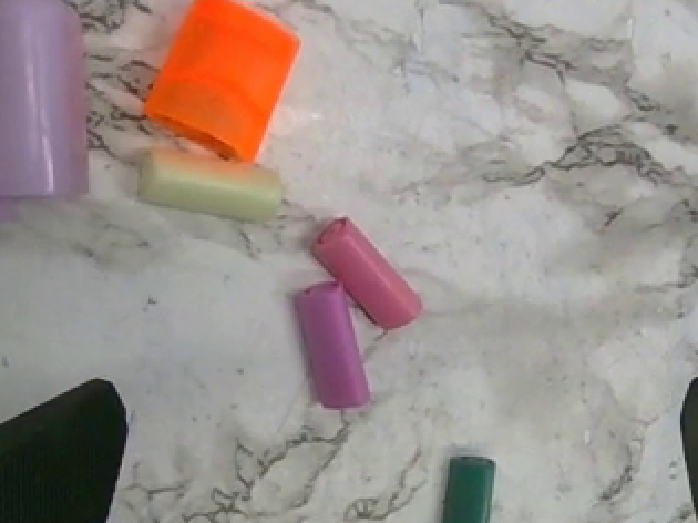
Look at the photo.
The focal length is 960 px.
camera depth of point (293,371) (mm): 243
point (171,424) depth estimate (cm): 23.0
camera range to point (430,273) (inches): 10.2
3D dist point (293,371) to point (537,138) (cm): 9.6
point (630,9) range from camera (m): 0.284
